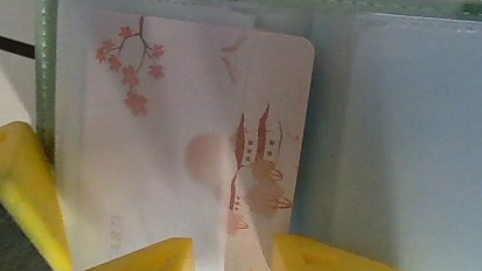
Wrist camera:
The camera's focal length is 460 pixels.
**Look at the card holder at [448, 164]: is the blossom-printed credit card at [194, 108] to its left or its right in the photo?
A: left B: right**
A

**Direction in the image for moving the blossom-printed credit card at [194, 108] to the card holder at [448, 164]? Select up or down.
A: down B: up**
A

